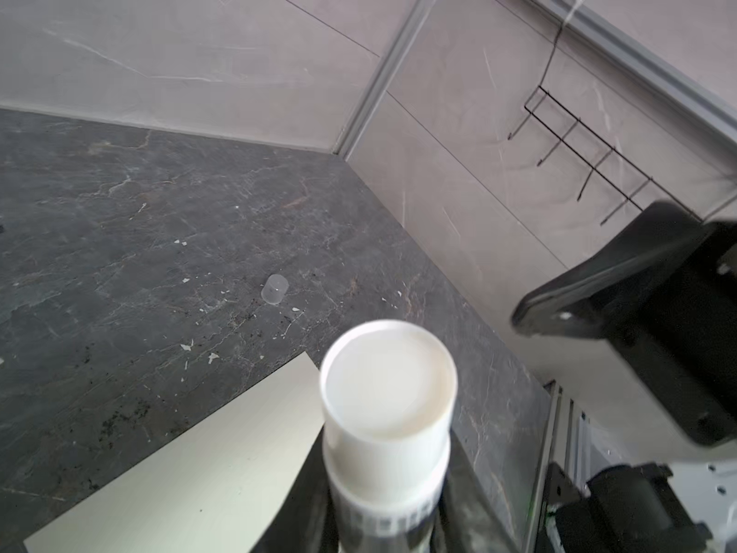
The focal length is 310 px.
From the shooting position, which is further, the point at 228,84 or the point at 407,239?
the point at 407,239

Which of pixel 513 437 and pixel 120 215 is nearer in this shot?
pixel 120 215

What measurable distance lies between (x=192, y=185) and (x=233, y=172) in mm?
82

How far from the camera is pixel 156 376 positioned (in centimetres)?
27.6

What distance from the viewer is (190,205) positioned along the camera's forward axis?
41.4cm

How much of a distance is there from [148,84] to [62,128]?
0.407 feet

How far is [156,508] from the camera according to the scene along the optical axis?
8.96 inches

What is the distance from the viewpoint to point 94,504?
21.4 centimetres

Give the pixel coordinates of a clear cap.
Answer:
[276, 288]

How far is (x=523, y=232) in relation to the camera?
0.62 metres

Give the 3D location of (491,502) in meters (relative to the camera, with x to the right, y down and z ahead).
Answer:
(0.149, 0.252, 0.372)

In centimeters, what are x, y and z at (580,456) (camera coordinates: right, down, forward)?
(36.7, 28.8, 52.3)

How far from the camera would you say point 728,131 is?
0.41m

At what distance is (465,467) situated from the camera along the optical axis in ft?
0.26

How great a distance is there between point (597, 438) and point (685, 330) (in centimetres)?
61.9

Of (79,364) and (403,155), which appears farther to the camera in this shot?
(403,155)

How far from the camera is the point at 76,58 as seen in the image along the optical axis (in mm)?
386

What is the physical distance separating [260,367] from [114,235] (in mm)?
197
